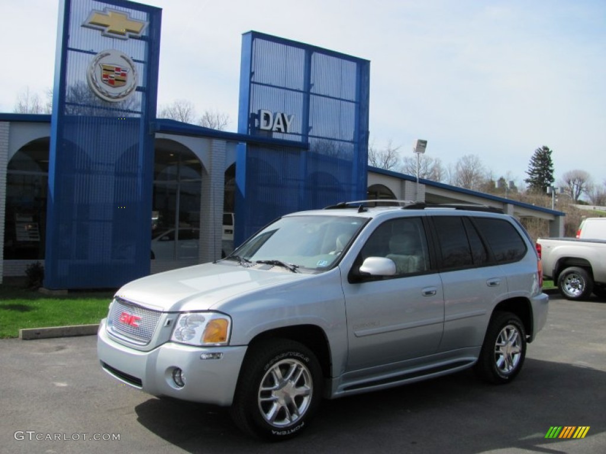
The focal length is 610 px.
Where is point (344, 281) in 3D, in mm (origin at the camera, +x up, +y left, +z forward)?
(-453, -346, 5039)

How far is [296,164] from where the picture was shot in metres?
14.9

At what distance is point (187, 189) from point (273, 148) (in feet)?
16.9

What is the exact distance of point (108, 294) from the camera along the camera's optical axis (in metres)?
12.1

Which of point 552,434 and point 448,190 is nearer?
point 552,434

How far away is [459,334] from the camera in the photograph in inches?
231

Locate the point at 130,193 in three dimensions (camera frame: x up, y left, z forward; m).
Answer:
(0.71, 3.61, 12.74)

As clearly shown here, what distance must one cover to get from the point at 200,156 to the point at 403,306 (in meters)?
12.4

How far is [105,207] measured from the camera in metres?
12.5

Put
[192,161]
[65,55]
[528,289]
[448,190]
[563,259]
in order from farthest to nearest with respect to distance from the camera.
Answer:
1. [448,190]
2. [192,161]
3. [563,259]
4. [65,55]
5. [528,289]

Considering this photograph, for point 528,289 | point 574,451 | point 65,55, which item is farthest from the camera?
point 65,55

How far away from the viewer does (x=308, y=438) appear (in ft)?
15.5

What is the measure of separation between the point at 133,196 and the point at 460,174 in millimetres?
69861

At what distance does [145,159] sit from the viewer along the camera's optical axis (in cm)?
1284

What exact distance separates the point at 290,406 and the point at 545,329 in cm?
688

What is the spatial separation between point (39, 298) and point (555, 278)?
11.7 metres

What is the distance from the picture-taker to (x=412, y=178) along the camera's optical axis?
71.4 ft

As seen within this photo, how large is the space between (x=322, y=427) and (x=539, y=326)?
323 cm

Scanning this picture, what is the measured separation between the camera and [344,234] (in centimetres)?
553

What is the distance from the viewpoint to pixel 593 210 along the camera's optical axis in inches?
2936

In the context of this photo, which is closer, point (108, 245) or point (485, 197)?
point (108, 245)

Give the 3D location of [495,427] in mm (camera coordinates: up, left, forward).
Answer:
(-1675, -1606, 5070)

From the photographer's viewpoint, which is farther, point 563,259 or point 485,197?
point 485,197
